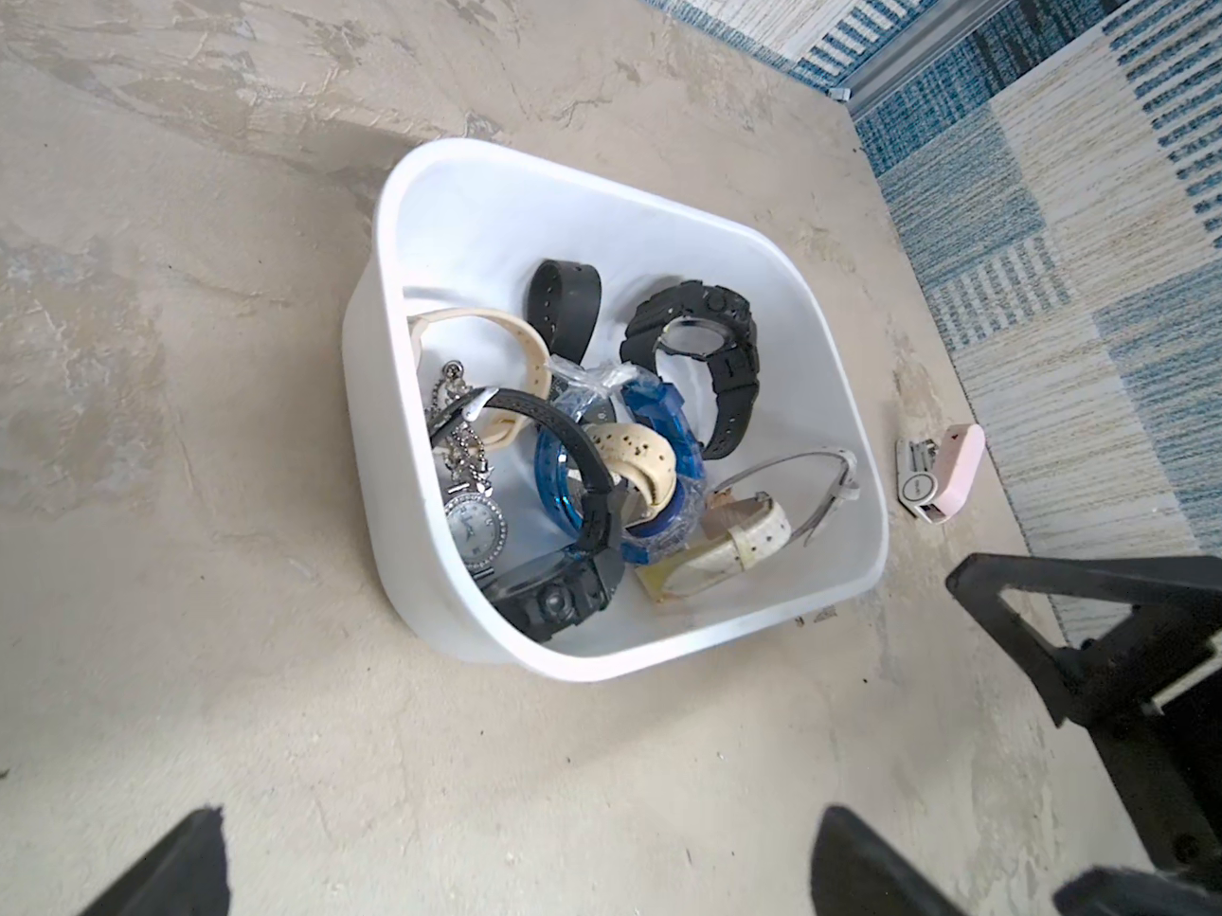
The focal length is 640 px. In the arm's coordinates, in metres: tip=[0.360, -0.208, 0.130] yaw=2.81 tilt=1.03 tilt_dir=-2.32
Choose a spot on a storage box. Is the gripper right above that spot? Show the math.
Storage box: at (390, 219)
Going straight down, the gripper lands at: (300, 814)
Offset right in the picture ≈ -0.017 m (measured in the arm's xy plane; from this camera angle, the point appears right of the landing spot)
Offset up in the picture ≈ 0.140 m
Picture right, in the arm's axes = (cos(yaw), sin(yaw)) = (cos(2.81), sin(2.81)) = (-0.946, 0.326)
Picture up, in the arm's axes = (-sin(yaw), cos(yaw)) = (-0.326, -0.946)
Move = offset right · picture right + offset up · picture up = -0.017 · (-0.946, 0.326) + 0.140 · (-0.326, -0.946) = (-0.030, -0.138) m
Target = tip + move = (0.360, -0.208) + (-0.030, -0.138) = (0.330, -0.346) m
Distance to move = √((-0.030)² + (-0.138)²) = 0.141 m
Lined up (within 0.02 m)? 0.141 ≥ 0.02, so no
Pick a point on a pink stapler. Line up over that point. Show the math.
Pink stapler: at (937, 472)
Going straight down, the gripper lands at: (300, 814)
Offset right in the picture ≈ 0.398 m
Offset up in the picture ≈ 0.190 m
Picture right, in the arm's axes = (cos(yaw), sin(yaw)) = (cos(2.81), sin(2.81)) = (-0.946, 0.326)
Picture up, in the arm's axes = (-sin(yaw), cos(yaw)) = (-0.326, -0.946)
Move = offset right · picture right + offset up · picture up = 0.398 · (-0.946, 0.326) + 0.190 · (-0.326, -0.946) = (-0.438, -0.050) m
Target = tip + move = (0.360, -0.208) + (-0.438, -0.050) = (-0.078, -0.258) m
Distance to move = √((-0.438)² + (-0.050)²) = 0.441 m
Lined up before the move (within 0.02 m)? 0.441 ≥ 0.02, so no
